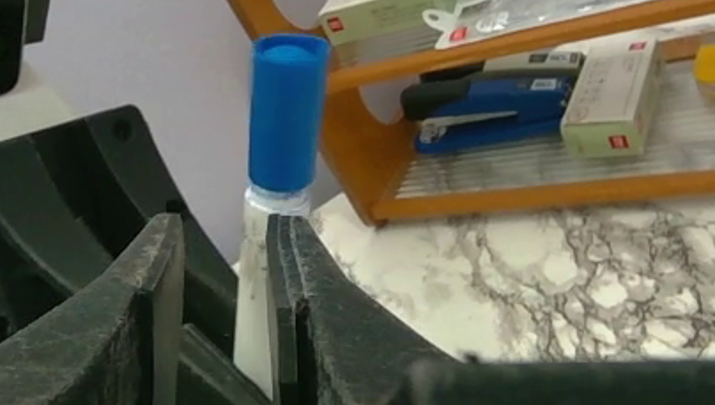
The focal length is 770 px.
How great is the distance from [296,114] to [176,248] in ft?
0.136

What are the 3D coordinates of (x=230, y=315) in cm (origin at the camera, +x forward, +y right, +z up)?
(20.6, -3.4, -3.0)

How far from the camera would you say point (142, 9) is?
66.5 centimetres

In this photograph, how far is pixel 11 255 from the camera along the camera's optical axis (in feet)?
0.677

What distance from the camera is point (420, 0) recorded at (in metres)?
0.582

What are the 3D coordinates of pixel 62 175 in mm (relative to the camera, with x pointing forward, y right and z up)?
(228, -91, 8)

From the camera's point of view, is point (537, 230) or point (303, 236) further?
point (537, 230)

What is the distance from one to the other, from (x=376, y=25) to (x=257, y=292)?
46.4 centimetres

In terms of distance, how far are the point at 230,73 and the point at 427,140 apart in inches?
7.74

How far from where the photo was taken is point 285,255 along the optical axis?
118mm

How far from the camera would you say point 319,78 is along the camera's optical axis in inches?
5.97

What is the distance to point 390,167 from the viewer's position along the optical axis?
715 mm

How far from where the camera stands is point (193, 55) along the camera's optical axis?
2.299ft

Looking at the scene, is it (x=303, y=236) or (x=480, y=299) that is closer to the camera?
(x=303, y=236)

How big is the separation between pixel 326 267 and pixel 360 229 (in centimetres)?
59.5

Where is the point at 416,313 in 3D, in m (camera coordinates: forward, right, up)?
(0.598, 0.042, -0.083)

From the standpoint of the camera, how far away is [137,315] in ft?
0.304

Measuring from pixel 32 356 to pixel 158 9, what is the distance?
640mm

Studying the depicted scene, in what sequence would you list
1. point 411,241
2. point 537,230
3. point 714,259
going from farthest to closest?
point 411,241, point 537,230, point 714,259

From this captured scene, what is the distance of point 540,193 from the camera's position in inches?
23.81

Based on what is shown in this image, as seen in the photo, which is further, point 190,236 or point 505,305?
point 505,305

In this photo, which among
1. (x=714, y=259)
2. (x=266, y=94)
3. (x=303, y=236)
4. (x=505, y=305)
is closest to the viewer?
(x=303, y=236)
